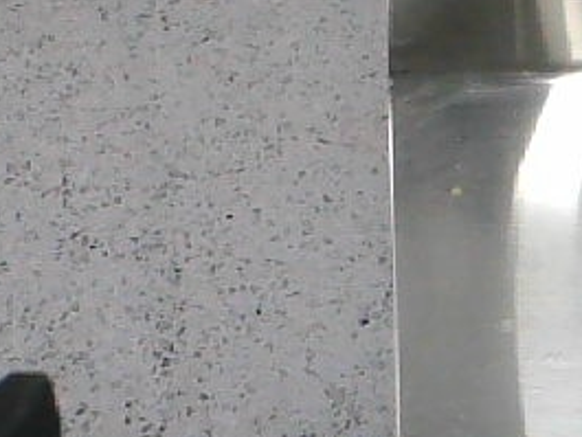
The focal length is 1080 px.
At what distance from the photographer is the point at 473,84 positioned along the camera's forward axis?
0.594 meters

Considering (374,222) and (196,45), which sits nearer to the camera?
(374,222)

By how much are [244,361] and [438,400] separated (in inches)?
9.10

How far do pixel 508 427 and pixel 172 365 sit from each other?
0.268m

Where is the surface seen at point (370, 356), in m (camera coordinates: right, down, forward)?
(0.021, 0.036, 0.288)

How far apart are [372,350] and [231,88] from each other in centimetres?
9.1

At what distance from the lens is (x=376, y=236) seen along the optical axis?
30.3 cm

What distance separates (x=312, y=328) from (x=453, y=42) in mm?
318

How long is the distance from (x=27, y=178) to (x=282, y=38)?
8.8 cm

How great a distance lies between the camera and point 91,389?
28.5cm

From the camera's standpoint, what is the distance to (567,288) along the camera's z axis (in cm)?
54.8

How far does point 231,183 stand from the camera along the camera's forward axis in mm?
311

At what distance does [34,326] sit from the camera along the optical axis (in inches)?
11.53

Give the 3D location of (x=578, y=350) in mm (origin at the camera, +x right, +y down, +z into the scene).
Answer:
(138, 63, 530)

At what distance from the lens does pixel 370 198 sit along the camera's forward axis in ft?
1.012

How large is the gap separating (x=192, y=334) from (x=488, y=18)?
1.084 feet

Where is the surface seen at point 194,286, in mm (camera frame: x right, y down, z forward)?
(-26, 19, 297)

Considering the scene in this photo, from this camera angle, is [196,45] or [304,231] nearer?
[304,231]

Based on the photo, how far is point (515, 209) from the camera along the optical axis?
1.873 ft

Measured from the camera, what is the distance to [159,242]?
30.3cm
